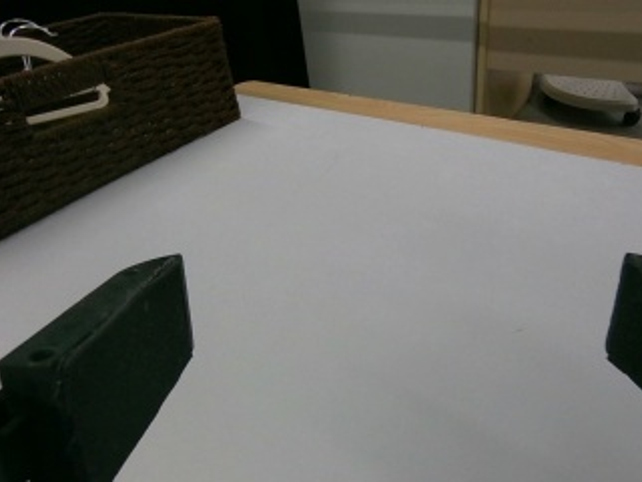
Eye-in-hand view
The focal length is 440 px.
- What's the distance to the spot at pixel x=79, y=268 from the camera position?
A. 547 mm
B. 242 mm
C. 364 mm
- C. 364 mm
- i need the depth for the basket @ x=85, y=151
A. 714 mm
B. 445 mm
- B. 445 mm
- Out of the spot at pixel x=221, y=161 and the spot at pixel x=235, y=382, which one is the farther away?
A. the spot at pixel x=235, y=382
B. the spot at pixel x=221, y=161
- B. the spot at pixel x=221, y=161
